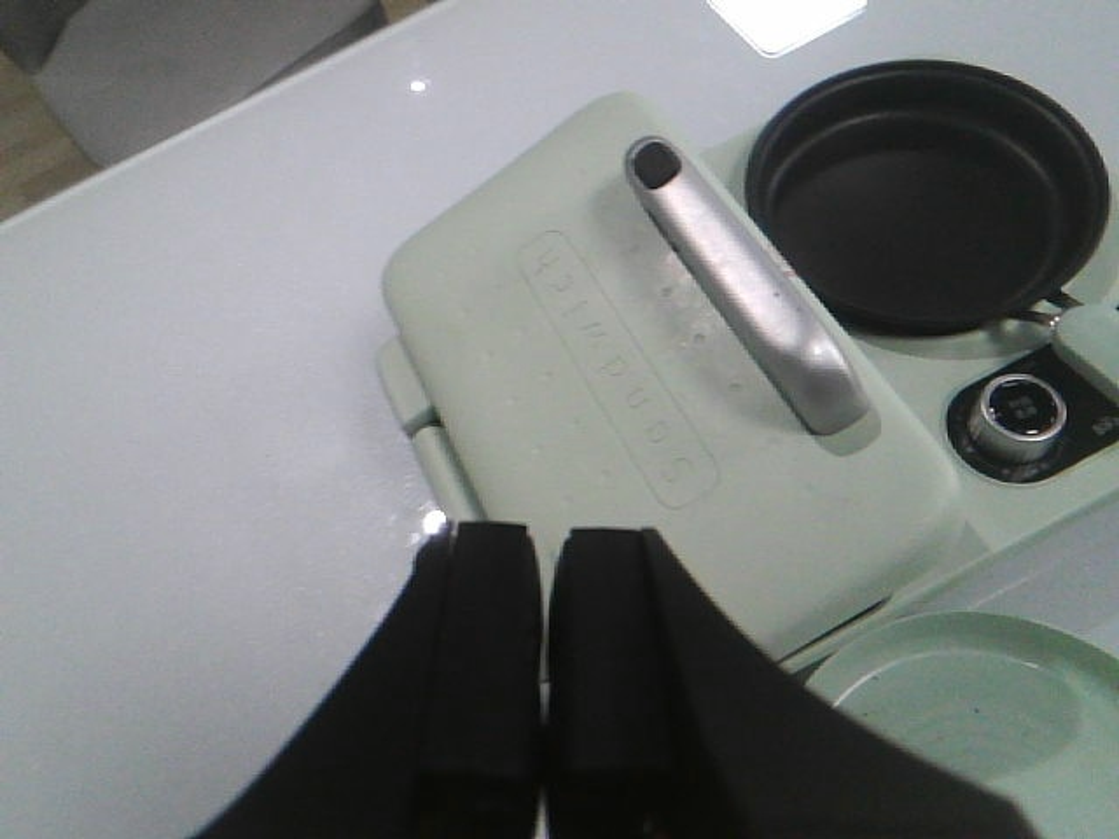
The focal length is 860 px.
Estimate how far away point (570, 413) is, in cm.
35.7
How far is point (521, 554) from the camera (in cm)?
10.5
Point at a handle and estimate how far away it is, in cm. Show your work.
Pixel: (736, 266)
Opposite edges: (642, 140), (852, 421)
Span in the image = sqrt((852 - 642)^2 + (421 - 140)^2) = 351 px
Real span ≈ 13.8 cm
Depth = focal length * real span / span in the image = 860 * 13.8 / 351 = 33.8 cm
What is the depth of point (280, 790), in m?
0.065
